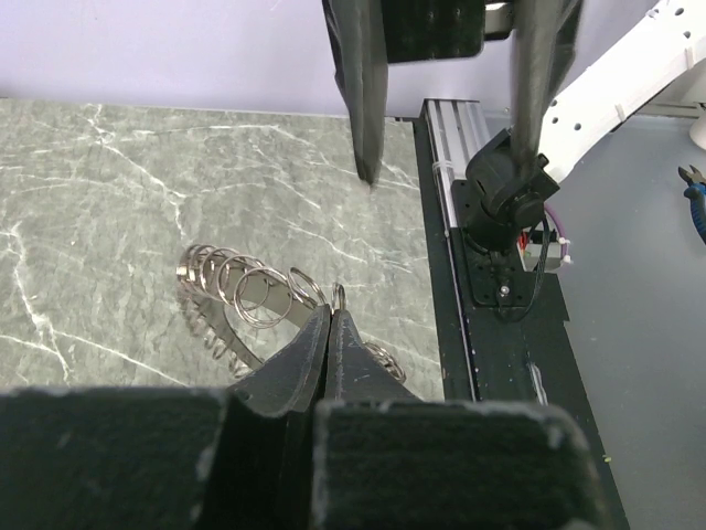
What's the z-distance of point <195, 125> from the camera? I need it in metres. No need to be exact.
About 0.65 metres from the camera.

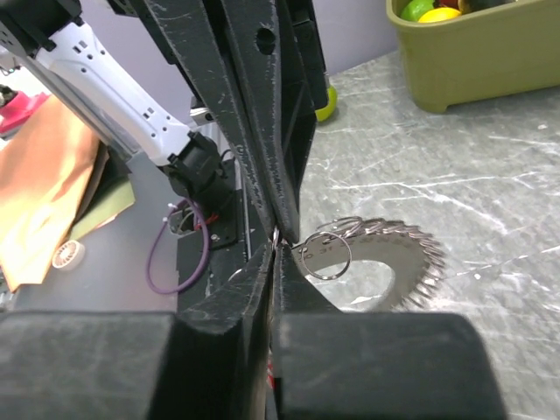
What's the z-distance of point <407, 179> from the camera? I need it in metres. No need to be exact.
About 0.52 metres from the camera.

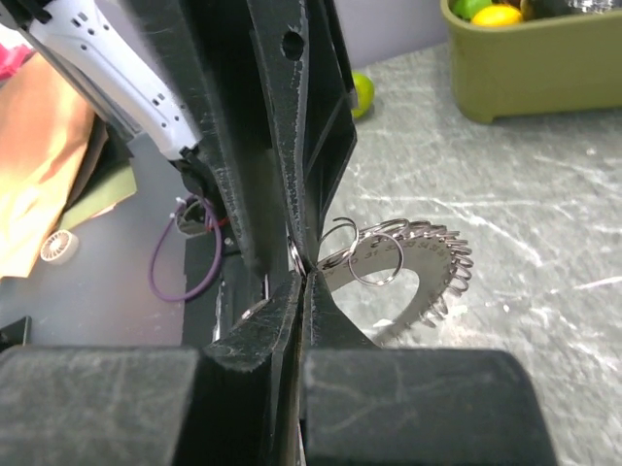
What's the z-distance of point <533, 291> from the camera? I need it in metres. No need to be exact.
About 0.43 metres from the camera.

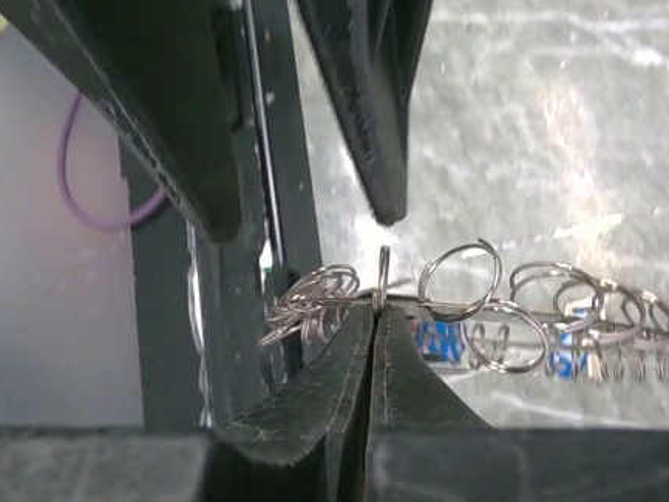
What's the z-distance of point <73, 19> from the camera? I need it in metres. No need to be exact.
About 0.12 metres from the camera.

